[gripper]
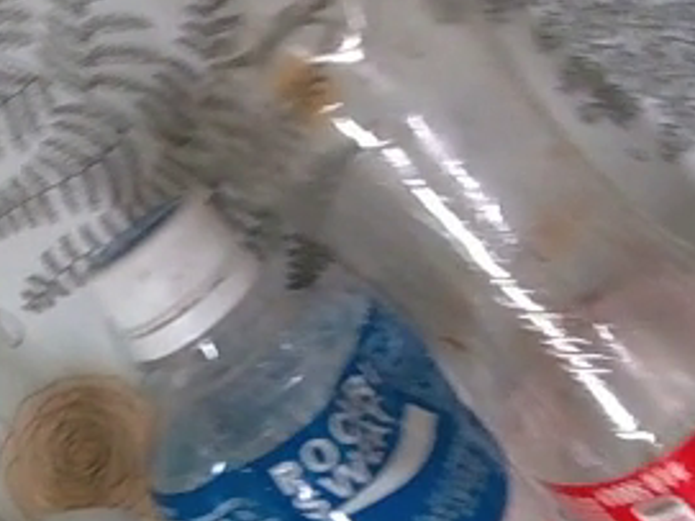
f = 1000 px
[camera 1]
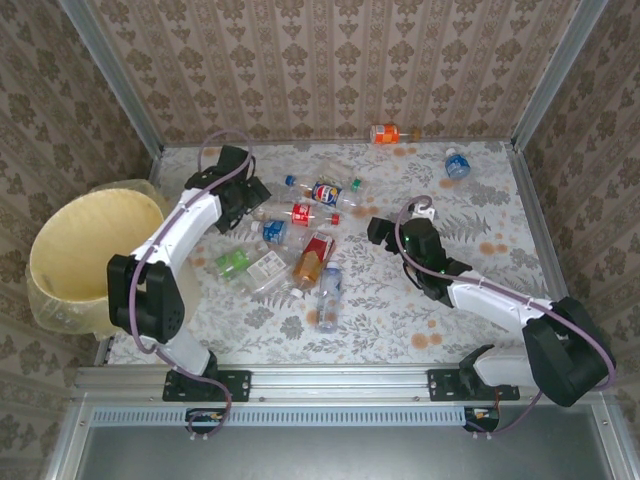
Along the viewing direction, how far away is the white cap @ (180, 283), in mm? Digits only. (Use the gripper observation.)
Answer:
191
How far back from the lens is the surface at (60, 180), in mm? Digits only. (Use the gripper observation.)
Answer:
222
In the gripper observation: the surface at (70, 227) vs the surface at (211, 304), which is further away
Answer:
surface at (70, 227)
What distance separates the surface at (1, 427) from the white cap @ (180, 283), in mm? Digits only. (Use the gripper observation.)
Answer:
67
